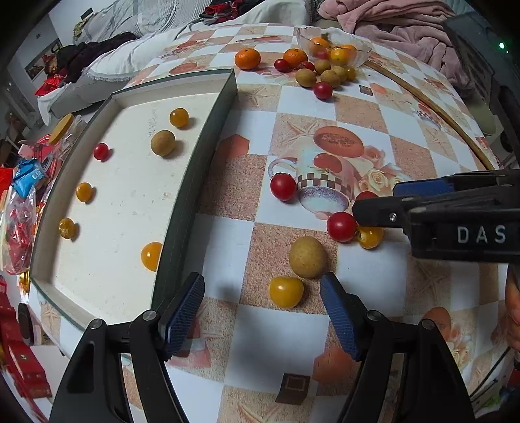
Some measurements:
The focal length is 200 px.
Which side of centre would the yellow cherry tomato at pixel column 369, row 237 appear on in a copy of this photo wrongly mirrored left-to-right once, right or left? Left
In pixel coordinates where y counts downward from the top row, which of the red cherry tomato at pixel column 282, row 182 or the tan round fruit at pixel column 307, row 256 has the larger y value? The tan round fruit
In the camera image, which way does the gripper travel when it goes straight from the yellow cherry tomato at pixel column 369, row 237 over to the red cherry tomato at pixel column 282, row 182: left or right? Left
